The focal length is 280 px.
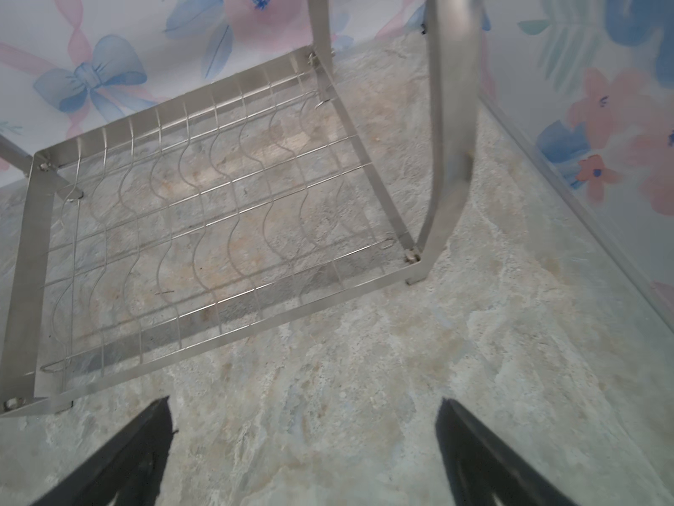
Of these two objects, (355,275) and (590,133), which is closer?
(355,275)

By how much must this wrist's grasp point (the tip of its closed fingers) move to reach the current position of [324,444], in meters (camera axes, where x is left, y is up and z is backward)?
(0.000, -0.103, -0.149)

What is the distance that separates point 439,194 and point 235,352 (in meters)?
0.229

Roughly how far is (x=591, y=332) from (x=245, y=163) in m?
0.392

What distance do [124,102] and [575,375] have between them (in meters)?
0.611

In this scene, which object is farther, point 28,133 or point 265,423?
point 28,133

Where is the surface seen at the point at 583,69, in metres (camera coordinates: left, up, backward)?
(-0.246, 0.173, -0.318)

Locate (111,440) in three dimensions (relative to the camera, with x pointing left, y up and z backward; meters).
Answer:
(0.061, -0.048, -0.071)

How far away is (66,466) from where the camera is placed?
0.793ft

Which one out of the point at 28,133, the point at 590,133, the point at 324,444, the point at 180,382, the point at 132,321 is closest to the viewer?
the point at 324,444

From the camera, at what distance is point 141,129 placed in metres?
0.344

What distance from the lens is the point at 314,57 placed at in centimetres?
34.1

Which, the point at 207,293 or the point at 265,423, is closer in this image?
the point at 265,423

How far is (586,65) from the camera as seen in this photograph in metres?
0.314

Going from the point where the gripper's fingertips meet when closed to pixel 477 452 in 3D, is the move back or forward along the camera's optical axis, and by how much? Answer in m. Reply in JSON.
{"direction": "back", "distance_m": 0.021}

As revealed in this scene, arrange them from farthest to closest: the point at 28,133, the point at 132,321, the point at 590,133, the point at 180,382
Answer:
the point at 28,133
the point at 590,133
the point at 132,321
the point at 180,382

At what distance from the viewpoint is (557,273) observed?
0.944ft

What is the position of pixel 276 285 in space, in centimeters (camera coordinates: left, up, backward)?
(6.8, -3.3, -29.9)

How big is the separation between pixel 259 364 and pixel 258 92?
1.038ft

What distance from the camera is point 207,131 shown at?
1.272 ft

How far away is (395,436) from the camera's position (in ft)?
0.798

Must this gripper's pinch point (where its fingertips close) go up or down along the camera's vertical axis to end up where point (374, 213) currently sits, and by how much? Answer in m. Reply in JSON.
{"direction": "up", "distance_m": 0.092}

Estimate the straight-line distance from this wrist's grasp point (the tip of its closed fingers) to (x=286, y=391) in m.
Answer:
0.183

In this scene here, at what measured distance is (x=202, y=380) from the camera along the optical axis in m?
0.266

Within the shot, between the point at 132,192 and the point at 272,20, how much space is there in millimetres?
297

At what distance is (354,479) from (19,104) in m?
0.586

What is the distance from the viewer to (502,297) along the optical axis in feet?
0.925
